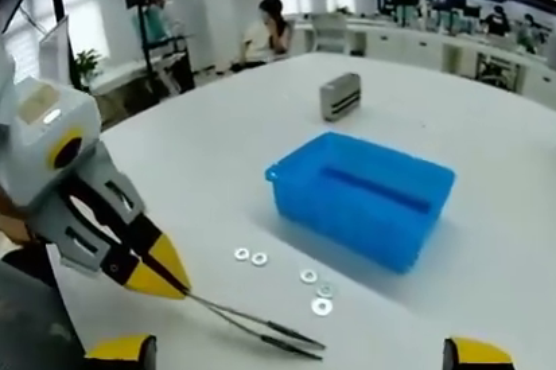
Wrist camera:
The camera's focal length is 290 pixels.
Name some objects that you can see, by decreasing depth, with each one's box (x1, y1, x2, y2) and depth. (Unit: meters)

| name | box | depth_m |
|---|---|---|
| gray mesh chair | [312, 13, 350, 55] | 2.624 |
| green potted plant | [75, 50, 101, 85] | 2.122 |
| gray metal box | [320, 73, 361, 122] | 0.489 |
| blue plastic bin | [265, 132, 455, 273] | 0.311 |
| silver metal washer | [311, 297, 334, 318] | 0.220 |

